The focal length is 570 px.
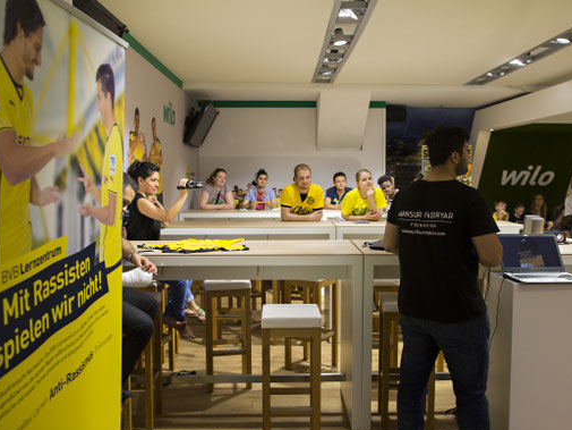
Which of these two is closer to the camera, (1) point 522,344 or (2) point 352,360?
(1) point 522,344

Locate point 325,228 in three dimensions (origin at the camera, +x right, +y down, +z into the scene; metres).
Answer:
(0.38, 0.13, 5.37)

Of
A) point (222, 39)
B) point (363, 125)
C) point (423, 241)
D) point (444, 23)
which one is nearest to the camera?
point (423, 241)

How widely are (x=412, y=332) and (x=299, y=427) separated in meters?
1.16

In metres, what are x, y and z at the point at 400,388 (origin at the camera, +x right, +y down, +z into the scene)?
(0.49, 0.74, 2.38)

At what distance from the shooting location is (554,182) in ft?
36.0

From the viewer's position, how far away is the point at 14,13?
1220 millimetres

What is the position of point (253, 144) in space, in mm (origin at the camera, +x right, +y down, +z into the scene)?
(-596, -1287, 10478)

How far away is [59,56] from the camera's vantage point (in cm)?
146

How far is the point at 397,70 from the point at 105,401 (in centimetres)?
651

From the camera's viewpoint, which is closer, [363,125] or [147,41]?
[147,41]

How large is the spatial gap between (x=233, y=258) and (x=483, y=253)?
1462mm

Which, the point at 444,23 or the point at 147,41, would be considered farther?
the point at 147,41

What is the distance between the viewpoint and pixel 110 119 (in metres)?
1.86

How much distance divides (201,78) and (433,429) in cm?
674

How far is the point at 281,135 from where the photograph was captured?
10.5 m

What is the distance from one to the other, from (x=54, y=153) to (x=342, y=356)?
96.3 inches

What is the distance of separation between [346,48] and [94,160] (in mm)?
4956

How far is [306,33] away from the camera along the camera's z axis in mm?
5589

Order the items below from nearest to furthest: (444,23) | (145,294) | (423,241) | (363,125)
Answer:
1. (423,241)
2. (145,294)
3. (444,23)
4. (363,125)

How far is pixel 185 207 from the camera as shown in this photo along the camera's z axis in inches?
375

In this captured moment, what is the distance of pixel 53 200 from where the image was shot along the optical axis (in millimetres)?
1446

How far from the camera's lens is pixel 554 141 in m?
10.7
